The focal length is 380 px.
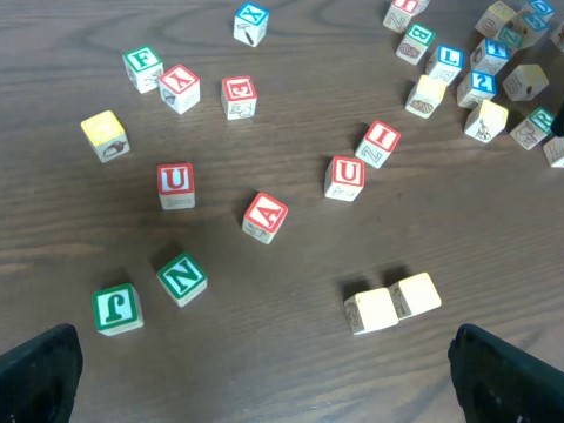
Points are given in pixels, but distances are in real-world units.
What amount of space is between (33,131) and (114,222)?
0.424ft

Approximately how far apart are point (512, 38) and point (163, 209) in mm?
473

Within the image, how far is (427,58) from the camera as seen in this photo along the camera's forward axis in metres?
0.494

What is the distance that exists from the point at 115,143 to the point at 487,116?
0.387 metres

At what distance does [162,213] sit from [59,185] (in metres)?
0.099

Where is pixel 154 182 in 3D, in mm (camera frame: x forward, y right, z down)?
(358, -122, -27)

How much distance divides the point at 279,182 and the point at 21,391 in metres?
0.320

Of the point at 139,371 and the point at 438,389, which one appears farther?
the point at 438,389

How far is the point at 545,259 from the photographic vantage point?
399 mm

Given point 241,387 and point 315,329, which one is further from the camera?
point 315,329

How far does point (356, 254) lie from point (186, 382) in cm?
18.6

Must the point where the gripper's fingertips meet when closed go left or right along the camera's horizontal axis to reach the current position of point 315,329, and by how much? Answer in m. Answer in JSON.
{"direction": "right", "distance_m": 0.034}

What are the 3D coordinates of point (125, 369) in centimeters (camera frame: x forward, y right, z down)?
(28.9, -12.2, 12.3)

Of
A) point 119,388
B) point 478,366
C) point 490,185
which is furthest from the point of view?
point 490,185

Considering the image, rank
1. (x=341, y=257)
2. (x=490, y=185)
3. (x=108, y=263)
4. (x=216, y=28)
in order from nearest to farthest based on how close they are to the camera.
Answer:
(x=108, y=263) < (x=341, y=257) < (x=490, y=185) < (x=216, y=28)

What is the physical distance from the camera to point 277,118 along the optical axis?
41.4 cm

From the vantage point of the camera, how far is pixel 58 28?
16.30 inches

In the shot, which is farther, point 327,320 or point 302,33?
point 302,33

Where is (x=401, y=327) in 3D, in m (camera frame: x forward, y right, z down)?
(0.343, 0.105, 0.102)

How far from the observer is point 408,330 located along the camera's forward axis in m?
0.342

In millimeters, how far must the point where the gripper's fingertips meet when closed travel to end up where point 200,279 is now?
212

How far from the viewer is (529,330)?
0.363m

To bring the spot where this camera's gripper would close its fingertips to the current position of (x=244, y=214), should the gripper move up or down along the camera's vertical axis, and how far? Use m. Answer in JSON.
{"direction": "up", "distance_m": 0.031}

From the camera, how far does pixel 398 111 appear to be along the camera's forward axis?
44.8cm

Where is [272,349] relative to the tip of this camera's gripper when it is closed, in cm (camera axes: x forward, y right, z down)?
(22.0, -0.3, 8.0)

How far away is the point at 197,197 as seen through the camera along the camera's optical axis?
359mm

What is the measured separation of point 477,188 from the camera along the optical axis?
0.421 metres
